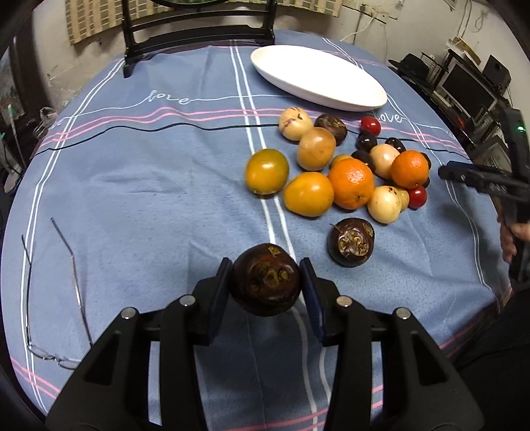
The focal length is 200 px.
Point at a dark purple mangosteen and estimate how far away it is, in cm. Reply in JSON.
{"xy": [265, 280], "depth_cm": 9.9}
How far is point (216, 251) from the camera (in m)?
0.15
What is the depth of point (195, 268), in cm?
14.1
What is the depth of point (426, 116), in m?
0.33
